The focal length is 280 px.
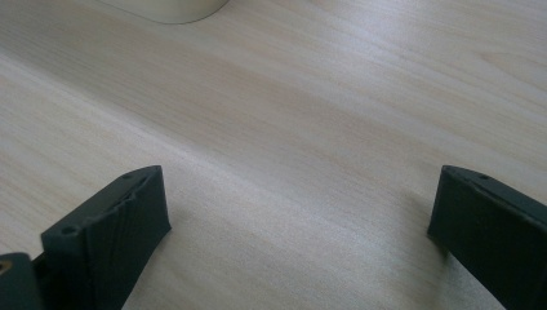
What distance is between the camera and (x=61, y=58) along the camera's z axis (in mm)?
141

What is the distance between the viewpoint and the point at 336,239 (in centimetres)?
10.4

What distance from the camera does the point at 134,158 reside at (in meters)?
0.12

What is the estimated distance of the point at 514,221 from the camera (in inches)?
2.47

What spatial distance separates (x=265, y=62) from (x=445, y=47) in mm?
97

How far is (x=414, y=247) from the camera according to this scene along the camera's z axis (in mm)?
103

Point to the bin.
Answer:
[169, 8]

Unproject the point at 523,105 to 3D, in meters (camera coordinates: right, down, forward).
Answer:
(0.119, -0.024, 0.133)

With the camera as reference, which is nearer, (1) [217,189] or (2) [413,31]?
(1) [217,189]

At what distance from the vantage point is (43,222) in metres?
0.11

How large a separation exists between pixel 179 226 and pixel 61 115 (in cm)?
8.0

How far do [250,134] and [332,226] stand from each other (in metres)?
0.05

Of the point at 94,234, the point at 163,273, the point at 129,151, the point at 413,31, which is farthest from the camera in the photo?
the point at 413,31

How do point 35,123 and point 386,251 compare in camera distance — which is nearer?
point 386,251

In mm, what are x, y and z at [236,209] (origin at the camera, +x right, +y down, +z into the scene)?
(-14, 21, 109)

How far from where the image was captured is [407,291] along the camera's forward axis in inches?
3.79

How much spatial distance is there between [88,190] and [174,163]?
0.116ft

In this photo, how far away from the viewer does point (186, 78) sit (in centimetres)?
13.8
